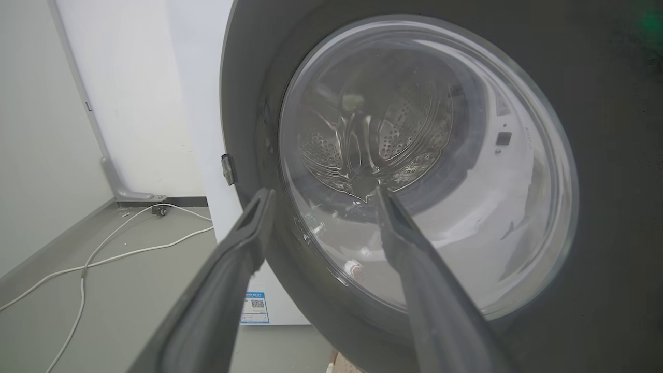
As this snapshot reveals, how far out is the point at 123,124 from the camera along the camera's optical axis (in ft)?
3.154

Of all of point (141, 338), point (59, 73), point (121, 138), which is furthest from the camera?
point (121, 138)

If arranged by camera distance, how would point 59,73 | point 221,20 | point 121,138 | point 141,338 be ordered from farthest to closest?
point 121,138
point 59,73
point 141,338
point 221,20

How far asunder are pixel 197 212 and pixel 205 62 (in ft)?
2.938

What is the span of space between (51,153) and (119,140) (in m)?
0.221

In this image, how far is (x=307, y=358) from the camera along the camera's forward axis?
21.80 inches

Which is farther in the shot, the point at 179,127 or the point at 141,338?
the point at 179,127

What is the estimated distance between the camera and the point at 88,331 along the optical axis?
61.1 centimetres

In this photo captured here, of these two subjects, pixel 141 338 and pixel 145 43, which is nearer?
pixel 141 338

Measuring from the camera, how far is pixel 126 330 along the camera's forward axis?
618 millimetres

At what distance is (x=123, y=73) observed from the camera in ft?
2.893

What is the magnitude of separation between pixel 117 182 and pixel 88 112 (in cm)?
29.6

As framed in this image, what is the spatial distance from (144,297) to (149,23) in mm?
862

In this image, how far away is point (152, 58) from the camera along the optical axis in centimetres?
86.2

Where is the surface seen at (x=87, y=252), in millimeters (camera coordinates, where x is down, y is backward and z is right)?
(268, -876, -869)

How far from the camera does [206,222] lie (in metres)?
1.026

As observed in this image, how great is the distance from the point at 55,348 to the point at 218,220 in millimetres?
586

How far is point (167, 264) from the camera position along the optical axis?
2.712ft

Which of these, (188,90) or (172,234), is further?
(172,234)

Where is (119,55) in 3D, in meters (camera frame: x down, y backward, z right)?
(-0.426, -0.855, -0.729)

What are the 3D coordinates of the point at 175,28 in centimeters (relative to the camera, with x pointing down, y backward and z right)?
(-20.0, -33.4, -20.7)

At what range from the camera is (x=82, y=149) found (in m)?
0.910

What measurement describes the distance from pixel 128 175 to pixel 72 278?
17.35 inches
